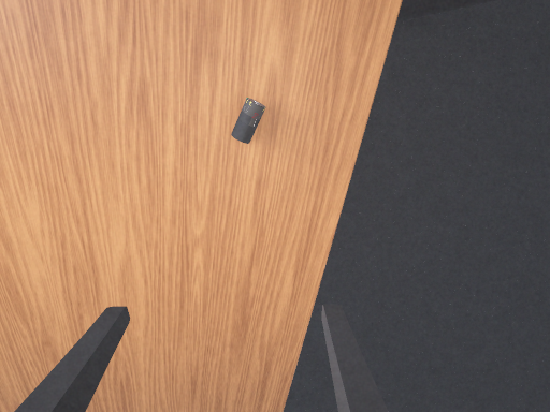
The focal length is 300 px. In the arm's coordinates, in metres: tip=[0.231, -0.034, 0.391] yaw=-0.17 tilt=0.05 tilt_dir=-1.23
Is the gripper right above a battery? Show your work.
Battery: pixel (248, 120)
Going straight down, the gripper lands at: (253, 121)
Offset right in the image ≈ -0.005 m
Offset up in the image ≈ 0.000 m
Image right, in the arm's axes = (cos(yaw), sin(yaw)) = (cos(-0.17), sin(-0.17)) = (0.986, -0.169)
Image up, in the arm's axes = (-sin(yaw), cos(yaw)) = (0.169, 0.986)
Move = offset right × image right + offset up × image up = -0.005 × (0.986, -0.169) + 0.000 × (0.169, 0.986) = (-0.005, 0.001) m
Target = tip + move = (0.231, -0.034) + (-0.005, 0.001) = (0.226, -0.033) m
Length of the move = √((-0.005)² + 0.001²) = 0.005 m
Lined up (within 0.02 m)? 0.005 < 0.02, so yes
